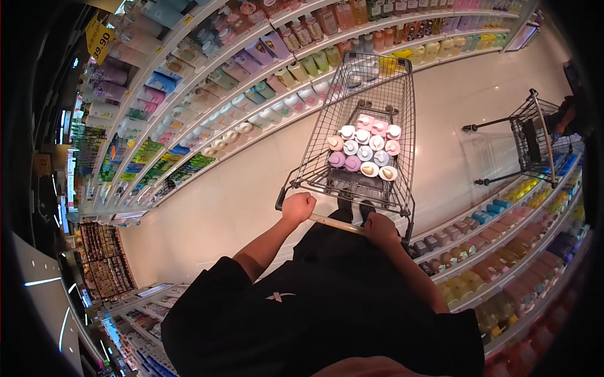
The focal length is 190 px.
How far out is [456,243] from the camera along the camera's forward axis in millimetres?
1001

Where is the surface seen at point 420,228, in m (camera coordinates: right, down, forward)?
(1.061, 0.437, 1.488)

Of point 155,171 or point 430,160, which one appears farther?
point 155,171

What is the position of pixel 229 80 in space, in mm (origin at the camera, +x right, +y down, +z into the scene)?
(-446, -600, 977)

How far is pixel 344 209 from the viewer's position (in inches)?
65.83

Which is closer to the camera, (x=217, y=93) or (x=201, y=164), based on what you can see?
(x=217, y=93)

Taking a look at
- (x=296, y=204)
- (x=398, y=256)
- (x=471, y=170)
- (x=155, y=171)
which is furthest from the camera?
(x=155, y=171)

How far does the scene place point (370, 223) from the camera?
2.008 feet

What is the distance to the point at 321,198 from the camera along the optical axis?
1.93m

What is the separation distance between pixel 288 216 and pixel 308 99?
1178 millimetres

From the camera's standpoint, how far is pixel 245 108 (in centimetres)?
136.5

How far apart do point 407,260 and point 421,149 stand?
1.50m

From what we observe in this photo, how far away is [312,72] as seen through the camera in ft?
4.02

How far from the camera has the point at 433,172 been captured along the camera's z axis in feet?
4.93

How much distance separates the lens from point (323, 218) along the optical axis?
678 mm

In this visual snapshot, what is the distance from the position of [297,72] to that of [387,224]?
1.09 metres

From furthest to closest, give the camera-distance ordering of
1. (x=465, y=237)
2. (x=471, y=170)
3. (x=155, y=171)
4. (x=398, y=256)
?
1. (x=155, y=171)
2. (x=471, y=170)
3. (x=465, y=237)
4. (x=398, y=256)

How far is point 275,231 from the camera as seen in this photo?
601 millimetres

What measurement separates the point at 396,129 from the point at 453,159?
1.06 metres

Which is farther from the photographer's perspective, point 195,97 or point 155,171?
point 155,171

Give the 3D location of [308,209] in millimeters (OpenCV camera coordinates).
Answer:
(16, 100, 674)

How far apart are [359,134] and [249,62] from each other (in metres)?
0.75

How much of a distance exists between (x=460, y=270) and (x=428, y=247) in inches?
18.99
